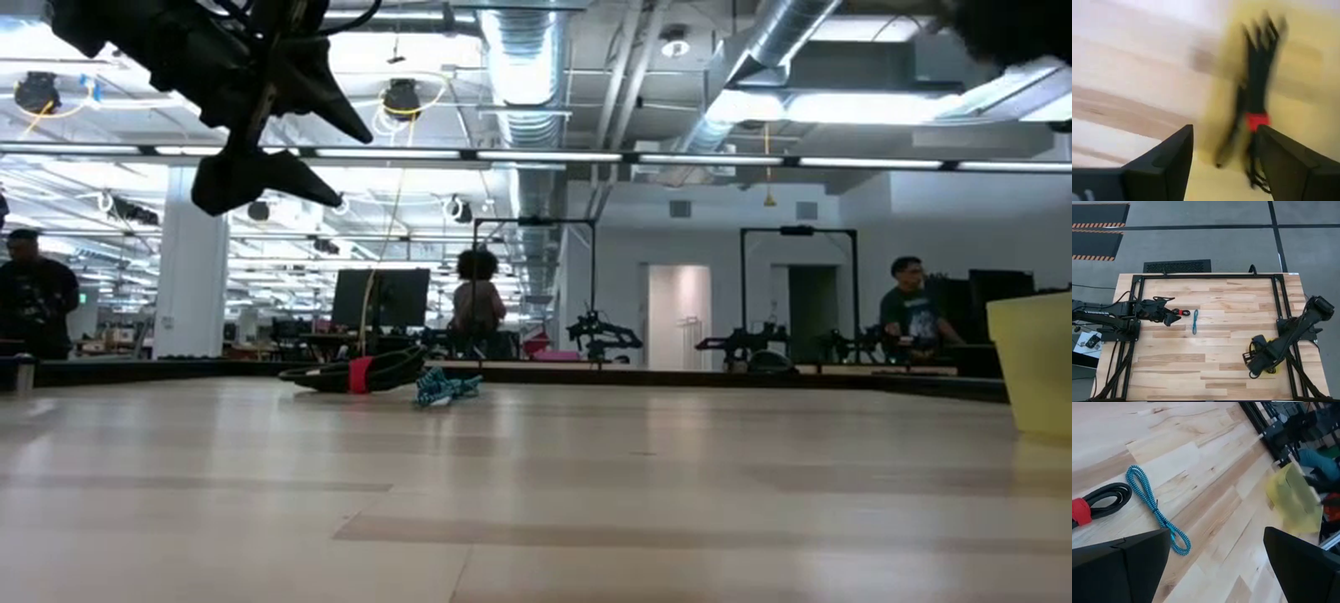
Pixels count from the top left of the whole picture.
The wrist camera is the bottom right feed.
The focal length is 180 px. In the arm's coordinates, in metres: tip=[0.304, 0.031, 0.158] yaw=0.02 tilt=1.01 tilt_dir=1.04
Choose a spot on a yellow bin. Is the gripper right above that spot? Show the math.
Yellow bin: pixel (1296, 500)
Spot straight below the gripper: (1123, 565)
Gap right in the picture ≈ 0.396 m
Gap up in the picture ≈ 0.192 m
Picture right, in the arm's axes = (cos(yaw), sin(yaw)) = (cos(0.02), sin(0.02)) = (1.000, 0.020)
Picture up, in the arm's axes = (-sin(yaw), cos(yaw)) = (-0.020, 1.000)
Move = gap right × picture right + gap up × picture up = 0.396 × (1.000, 0.020) + 0.192 × (-0.020, 1.000) = (0.392, 0.200) m
New position = tip + move = (0.304, 0.031) + (0.392, 0.200) = (0.696, 0.231) m
Length of the move = √(0.392² + 0.200²) = 0.440 m
Lined up (within 0.02 m)? 0.440 ≥ 0.02, so no
